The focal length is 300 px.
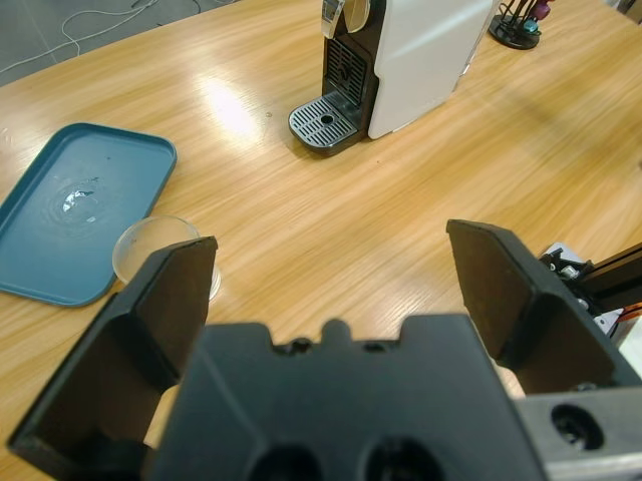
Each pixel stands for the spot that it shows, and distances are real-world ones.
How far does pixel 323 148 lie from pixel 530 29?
0.509 metres

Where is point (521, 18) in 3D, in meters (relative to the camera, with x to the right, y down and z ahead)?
(0.382, -0.477, 0.572)

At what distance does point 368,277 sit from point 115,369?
30.3 centimetres

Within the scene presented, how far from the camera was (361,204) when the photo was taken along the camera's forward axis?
1.308 feet

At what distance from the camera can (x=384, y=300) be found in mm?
347

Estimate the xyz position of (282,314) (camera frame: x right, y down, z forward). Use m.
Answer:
(-0.051, 0.061, 0.332)

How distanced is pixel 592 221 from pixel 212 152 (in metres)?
0.544

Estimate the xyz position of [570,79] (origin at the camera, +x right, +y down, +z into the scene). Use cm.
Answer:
(45.9, -34.2, 55.0)

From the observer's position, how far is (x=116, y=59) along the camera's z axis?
0.470 meters

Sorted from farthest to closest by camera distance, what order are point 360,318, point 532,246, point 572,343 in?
1. point 532,246
2. point 360,318
3. point 572,343

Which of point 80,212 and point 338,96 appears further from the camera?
point 338,96

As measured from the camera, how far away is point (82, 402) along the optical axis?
0.201 ft

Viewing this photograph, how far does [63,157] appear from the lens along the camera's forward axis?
38.8 centimetres

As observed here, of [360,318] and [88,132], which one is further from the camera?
[88,132]

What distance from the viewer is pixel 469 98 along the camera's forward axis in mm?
503

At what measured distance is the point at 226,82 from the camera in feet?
1.540

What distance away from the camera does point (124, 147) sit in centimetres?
40.1

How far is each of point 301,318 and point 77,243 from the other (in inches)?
10.84

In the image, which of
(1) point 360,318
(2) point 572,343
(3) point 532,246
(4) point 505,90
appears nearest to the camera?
(2) point 572,343

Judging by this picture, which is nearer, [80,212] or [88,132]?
[80,212]

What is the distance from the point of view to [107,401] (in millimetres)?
68

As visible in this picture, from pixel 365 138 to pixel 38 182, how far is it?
1.444 ft

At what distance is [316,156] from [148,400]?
392 mm
